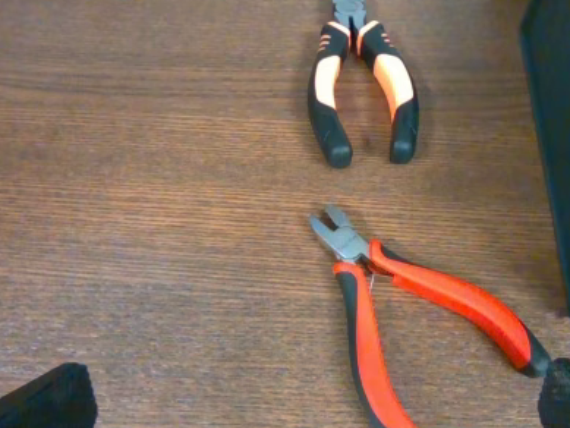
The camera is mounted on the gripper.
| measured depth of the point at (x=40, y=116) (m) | 0.263 |
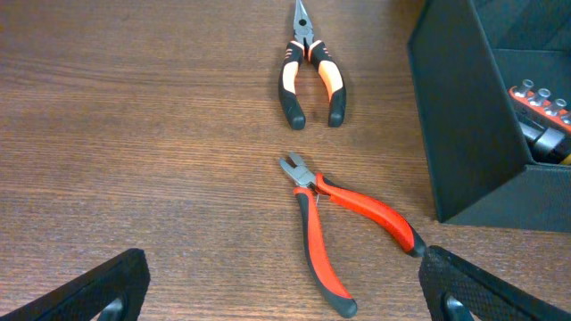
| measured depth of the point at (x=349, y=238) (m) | 0.190 |
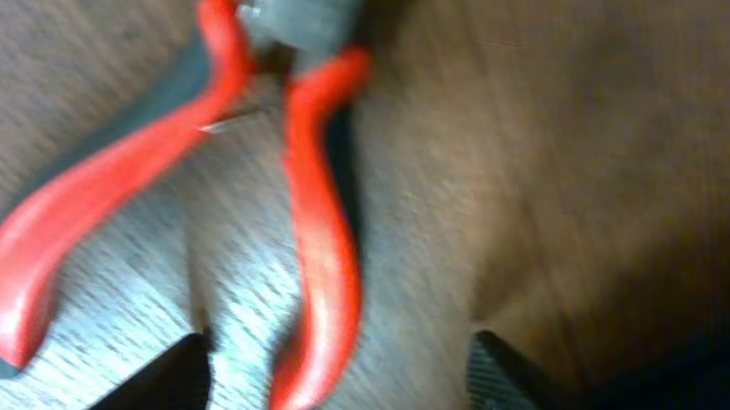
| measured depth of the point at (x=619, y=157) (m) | 0.090 |
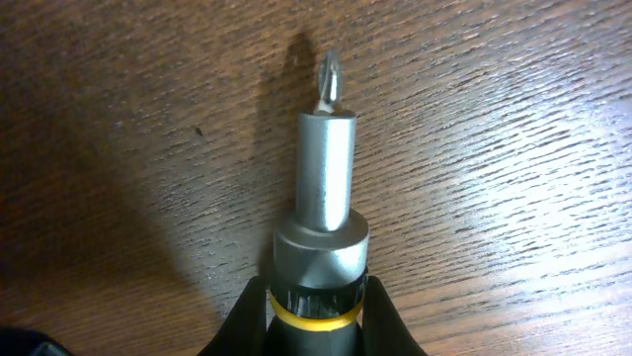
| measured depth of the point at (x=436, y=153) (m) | 0.081 |
